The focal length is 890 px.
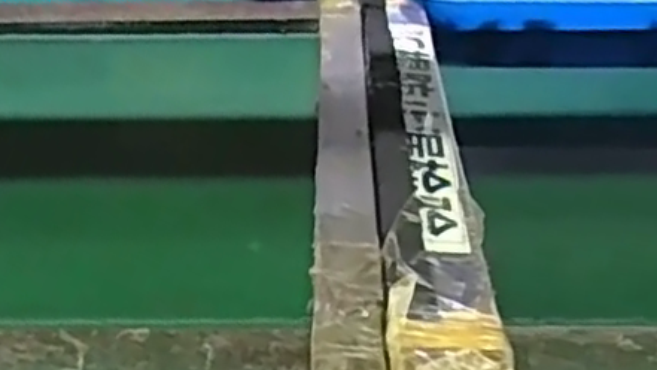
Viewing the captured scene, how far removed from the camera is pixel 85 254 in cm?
56.6

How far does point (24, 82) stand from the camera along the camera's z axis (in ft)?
2.367

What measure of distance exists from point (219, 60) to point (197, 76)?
0.024 metres

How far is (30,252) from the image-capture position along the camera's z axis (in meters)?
0.574

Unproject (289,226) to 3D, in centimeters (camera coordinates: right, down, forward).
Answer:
(-2.3, 2.4, 52.2)

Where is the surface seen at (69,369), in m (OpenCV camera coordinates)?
(-0.123, 0.087, 0.411)

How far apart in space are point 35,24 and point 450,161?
433 millimetres

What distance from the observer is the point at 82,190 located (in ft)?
1.940

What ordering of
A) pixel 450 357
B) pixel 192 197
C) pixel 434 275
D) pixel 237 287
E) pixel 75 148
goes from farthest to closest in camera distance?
pixel 75 148 → pixel 192 197 → pixel 237 287 → pixel 434 275 → pixel 450 357

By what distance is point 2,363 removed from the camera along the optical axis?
0.414 meters

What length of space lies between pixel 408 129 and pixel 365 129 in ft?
0.131

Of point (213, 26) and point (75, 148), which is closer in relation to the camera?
point (75, 148)

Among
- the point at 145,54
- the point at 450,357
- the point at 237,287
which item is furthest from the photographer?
the point at 145,54

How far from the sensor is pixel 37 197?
591 millimetres

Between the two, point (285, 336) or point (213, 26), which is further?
point (213, 26)

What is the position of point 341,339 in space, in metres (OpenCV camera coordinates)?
(0.006, 0.073, 0.415)

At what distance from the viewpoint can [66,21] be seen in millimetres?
781

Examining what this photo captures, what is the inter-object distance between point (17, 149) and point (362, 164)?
291 mm

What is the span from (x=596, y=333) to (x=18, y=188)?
0.386 m

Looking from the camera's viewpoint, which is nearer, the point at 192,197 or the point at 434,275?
the point at 434,275

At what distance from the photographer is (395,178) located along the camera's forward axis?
507mm

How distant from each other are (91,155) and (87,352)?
0.921ft

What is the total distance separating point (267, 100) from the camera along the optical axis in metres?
0.775
